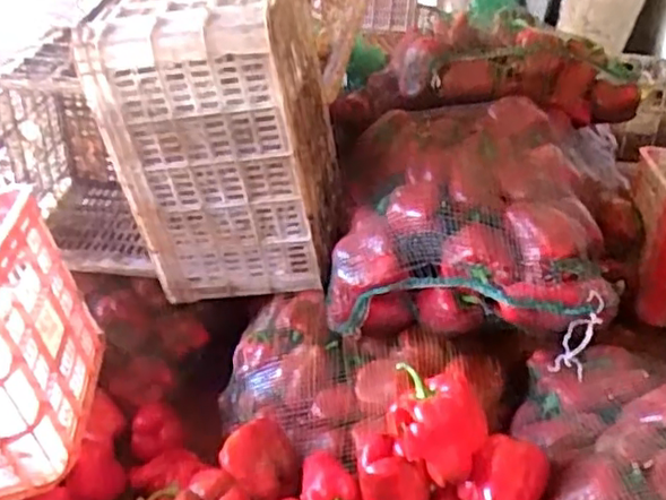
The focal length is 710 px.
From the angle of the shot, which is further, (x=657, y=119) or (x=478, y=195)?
(x=657, y=119)

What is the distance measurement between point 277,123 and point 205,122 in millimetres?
114

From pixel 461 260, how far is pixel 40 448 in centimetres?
62.2

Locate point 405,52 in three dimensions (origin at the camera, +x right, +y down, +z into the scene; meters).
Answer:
(0.153, -0.416, 1.498)

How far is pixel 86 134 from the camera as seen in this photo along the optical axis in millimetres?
1499

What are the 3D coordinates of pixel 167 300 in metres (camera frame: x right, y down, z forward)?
(-0.315, 0.096, 1.355)

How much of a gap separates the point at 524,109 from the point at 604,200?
333 mm

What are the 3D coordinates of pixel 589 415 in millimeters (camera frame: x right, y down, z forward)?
(350, 226, 967)

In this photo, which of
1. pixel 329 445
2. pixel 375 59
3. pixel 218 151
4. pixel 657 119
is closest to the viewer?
pixel 329 445

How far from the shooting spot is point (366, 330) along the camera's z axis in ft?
3.721

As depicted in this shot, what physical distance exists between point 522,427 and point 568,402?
2.83 inches

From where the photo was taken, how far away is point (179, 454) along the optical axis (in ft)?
3.518

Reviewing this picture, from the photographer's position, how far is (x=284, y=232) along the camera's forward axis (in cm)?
120.6

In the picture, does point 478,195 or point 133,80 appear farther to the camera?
point 478,195

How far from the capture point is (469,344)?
1.267 m

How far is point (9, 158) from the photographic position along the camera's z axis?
51.97 inches

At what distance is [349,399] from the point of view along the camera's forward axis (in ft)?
3.446

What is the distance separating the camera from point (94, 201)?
1.522 meters

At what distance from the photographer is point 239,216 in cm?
119.4

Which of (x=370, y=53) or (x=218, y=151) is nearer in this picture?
(x=218, y=151)

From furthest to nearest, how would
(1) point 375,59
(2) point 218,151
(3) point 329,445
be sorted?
1. (1) point 375,59
2. (2) point 218,151
3. (3) point 329,445

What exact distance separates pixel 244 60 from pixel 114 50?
0.643 ft

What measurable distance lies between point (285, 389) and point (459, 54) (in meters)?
0.764
